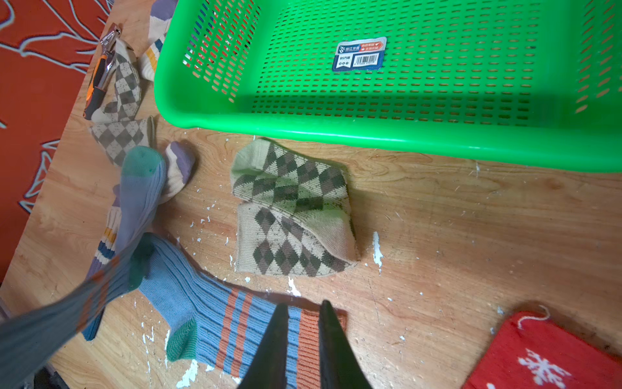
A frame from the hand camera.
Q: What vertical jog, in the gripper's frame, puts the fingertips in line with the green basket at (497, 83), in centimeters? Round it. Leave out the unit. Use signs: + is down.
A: -8
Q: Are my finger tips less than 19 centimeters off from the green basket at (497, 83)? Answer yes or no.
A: No
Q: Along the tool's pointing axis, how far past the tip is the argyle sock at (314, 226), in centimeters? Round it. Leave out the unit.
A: 8
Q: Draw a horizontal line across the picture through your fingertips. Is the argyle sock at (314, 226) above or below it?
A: Above
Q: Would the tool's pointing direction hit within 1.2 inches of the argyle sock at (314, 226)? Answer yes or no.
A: Yes
